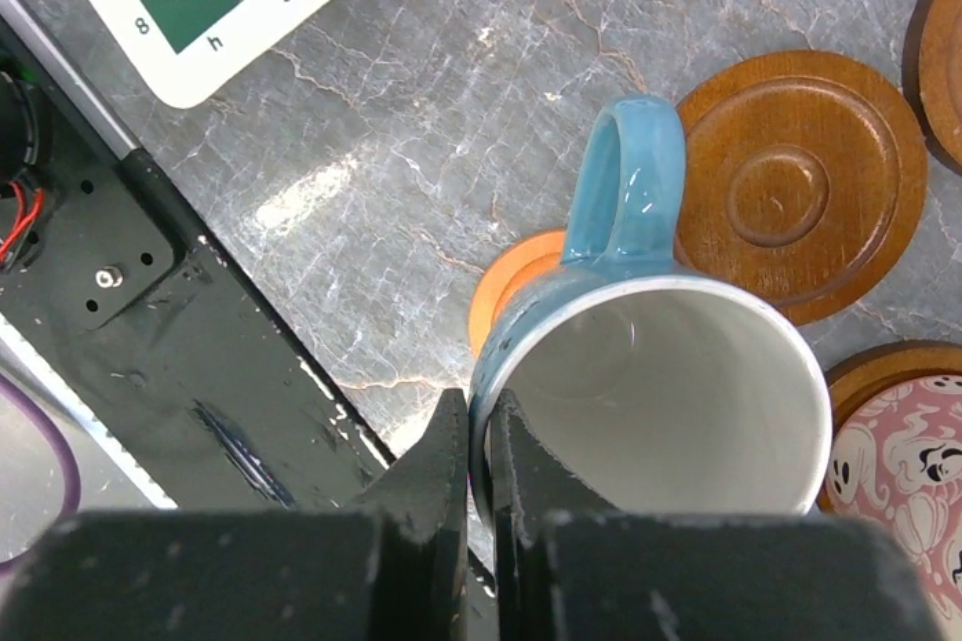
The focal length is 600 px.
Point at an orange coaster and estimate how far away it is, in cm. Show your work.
Position in the image: (529, 258)
Opposite edges: (468, 328), (554, 230)
Apparent span = sqrt((554 - 468)**2 + (328 - 230)**2) = 130 px
Physical span ~ 5.8 cm
Depth = focal length * physical span / apparent span = 600 * 5.8 / 130 = 26.8 cm
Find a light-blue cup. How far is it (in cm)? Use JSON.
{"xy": [660, 371], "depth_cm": 18.8}
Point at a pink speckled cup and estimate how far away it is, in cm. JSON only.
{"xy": [953, 462], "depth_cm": 20.0}
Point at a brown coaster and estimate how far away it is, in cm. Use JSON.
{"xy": [806, 152], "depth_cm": 23.4}
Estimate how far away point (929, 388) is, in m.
0.237
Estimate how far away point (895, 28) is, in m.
0.224
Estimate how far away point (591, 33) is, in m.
0.236
